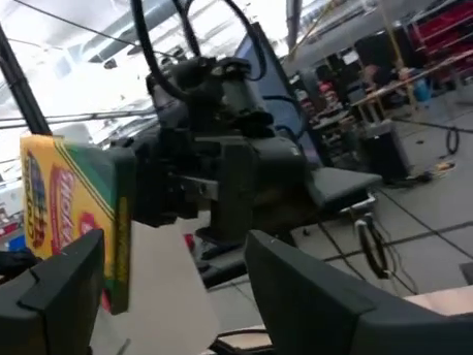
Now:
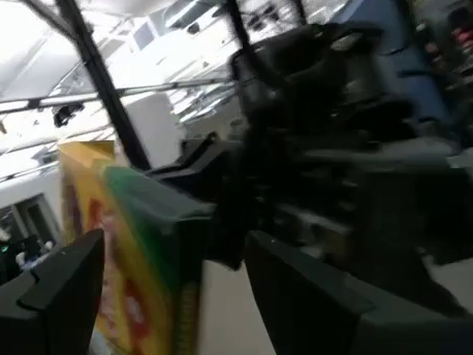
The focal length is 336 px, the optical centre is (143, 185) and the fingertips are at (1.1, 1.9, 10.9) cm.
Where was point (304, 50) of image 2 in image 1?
[194, 74]
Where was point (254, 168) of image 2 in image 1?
[166, 153]
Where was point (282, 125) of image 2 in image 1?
[184, 125]
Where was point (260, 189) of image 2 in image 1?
[170, 167]
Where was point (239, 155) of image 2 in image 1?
[155, 145]
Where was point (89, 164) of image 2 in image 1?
[48, 141]
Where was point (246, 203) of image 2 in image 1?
[161, 178]
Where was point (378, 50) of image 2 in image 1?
[248, 77]
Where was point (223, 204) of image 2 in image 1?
[142, 178]
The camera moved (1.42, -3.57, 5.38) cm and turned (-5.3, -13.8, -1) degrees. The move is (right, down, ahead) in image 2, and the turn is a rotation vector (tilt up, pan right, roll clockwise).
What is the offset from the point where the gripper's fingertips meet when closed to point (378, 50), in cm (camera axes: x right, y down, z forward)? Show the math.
In image 1: (248, 77)
Lens distortion: small, but there's too little parallax to triangulate reliably
Depth by eye ~ 20.6 cm
Right of the camera ~ 14.6 cm
Down from the camera ~ -8.4 cm
Offset = (right, down, depth) - fingertips = (14.6, -8.4, 20.6) - (1.1, 1.9, 10.9) = (13.5, -10.3, 9.7) cm
Is that point where the fingertips would close? no
